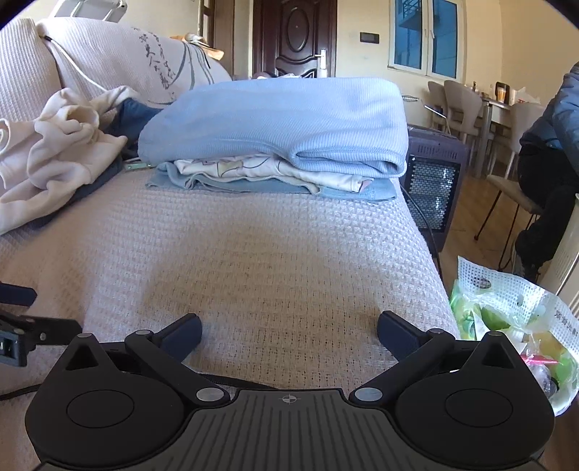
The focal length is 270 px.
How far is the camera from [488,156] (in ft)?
6.249

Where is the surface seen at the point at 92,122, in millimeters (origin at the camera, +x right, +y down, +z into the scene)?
(-333, -215, 320)

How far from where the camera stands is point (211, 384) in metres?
0.061

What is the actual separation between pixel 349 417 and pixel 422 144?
2.571 ft

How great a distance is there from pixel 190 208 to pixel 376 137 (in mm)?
181

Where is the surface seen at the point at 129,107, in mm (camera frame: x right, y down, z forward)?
(-346, -306, 441)

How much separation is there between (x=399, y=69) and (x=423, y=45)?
0.517 metres

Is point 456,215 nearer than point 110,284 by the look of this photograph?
No

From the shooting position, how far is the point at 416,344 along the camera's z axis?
9.2 centimetres

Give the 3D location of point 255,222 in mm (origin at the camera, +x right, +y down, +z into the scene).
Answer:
(-29, -23, 214)

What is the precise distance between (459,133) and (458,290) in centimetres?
241.6

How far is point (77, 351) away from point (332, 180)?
0.729 ft

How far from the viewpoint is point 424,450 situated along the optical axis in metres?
0.037

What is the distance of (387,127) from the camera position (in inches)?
9.20

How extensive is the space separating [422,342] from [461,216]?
1390 millimetres

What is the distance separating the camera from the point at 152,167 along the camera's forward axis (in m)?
0.358

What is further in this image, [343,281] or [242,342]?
[343,281]

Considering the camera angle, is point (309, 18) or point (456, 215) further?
point (309, 18)

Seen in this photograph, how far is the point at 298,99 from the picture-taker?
0.282 metres

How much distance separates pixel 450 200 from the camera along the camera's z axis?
749mm

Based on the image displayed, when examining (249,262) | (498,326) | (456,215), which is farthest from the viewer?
(456,215)

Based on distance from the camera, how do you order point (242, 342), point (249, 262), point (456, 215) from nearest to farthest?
1. point (242, 342)
2. point (249, 262)
3. point (456, 215)

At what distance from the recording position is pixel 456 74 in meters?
2.451
